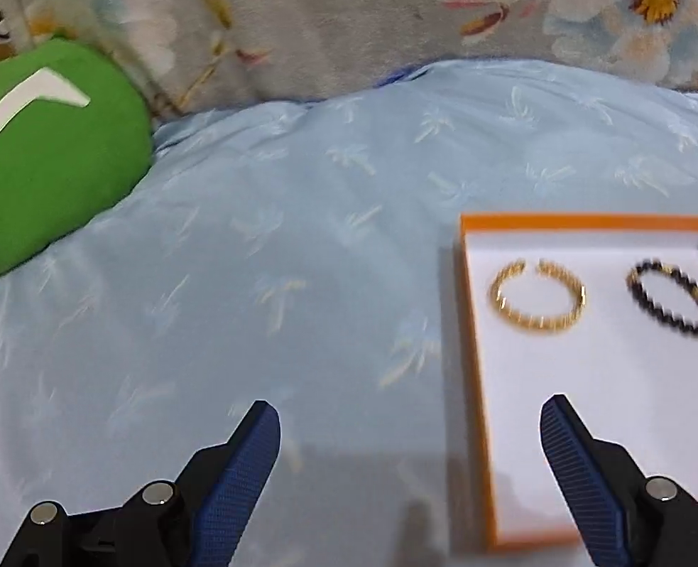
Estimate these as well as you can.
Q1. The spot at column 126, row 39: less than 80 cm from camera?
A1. Yes

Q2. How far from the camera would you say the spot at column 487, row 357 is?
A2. Its depth is about 23.0 cm.

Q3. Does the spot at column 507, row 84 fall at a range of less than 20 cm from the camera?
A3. No

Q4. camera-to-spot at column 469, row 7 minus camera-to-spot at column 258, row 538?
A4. Approximately 20.7 cm.

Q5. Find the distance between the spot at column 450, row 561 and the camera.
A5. Close to 15.4 cm.

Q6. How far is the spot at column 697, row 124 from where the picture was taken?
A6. Estimated at 33.4 cm.

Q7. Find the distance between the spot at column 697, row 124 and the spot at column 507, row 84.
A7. Around 22.0 cm.

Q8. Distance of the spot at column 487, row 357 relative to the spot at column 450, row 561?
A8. Best guess: 11.4 cm.

